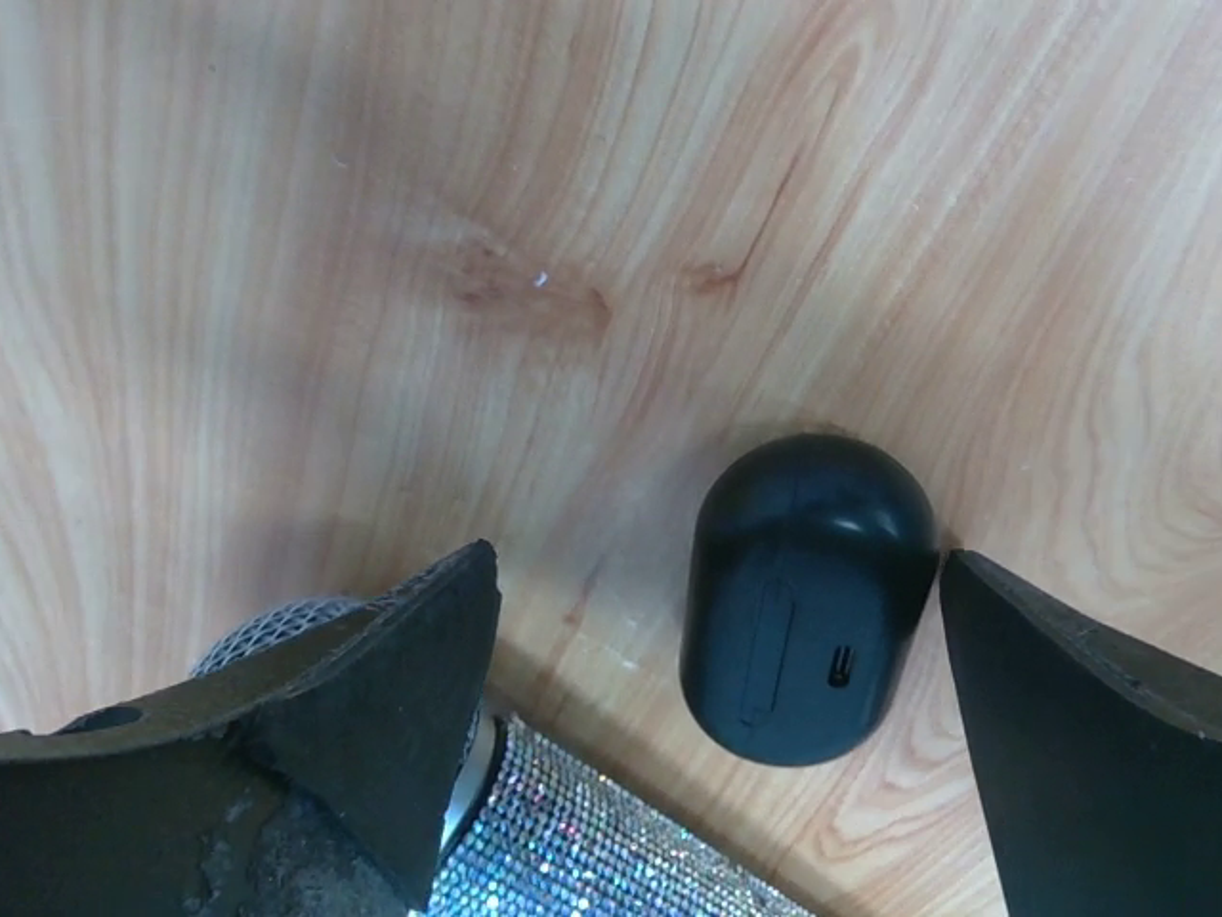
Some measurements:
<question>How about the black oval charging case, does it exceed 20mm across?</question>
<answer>yep</answer>
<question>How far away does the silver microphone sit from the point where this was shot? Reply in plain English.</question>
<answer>Depth: 153mm.</answer>
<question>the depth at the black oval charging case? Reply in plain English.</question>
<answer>Somewhere near 123mm.</answer>
